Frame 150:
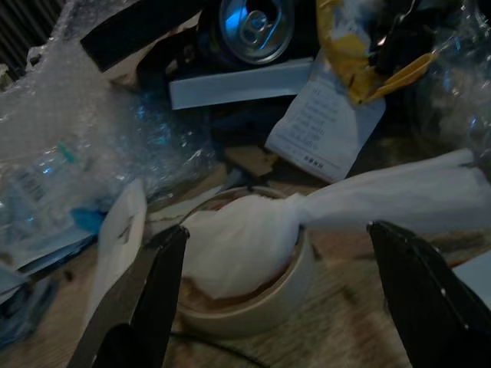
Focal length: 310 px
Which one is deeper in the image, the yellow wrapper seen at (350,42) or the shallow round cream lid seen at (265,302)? yellow wrapper
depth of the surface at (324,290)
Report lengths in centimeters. 15.3
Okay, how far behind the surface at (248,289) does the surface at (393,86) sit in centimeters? 3.8
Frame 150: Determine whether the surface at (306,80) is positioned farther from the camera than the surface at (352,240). Yes.
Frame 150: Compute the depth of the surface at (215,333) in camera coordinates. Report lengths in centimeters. 14.7
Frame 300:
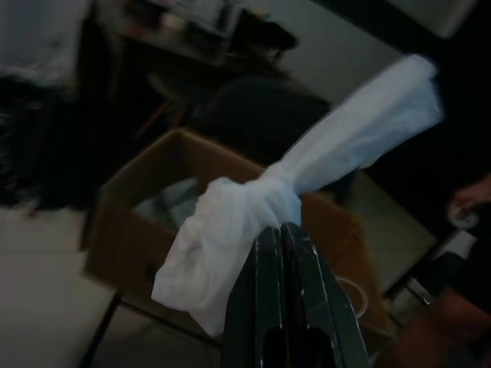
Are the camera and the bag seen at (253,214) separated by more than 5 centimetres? Yes.
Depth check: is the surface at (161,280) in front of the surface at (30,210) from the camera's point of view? Yes.
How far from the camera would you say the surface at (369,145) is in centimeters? 12.0
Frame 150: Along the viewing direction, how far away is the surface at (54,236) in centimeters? 22.8
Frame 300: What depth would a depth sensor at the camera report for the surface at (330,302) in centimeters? 7.1
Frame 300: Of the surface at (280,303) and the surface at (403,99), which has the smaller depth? surface at (280,303)
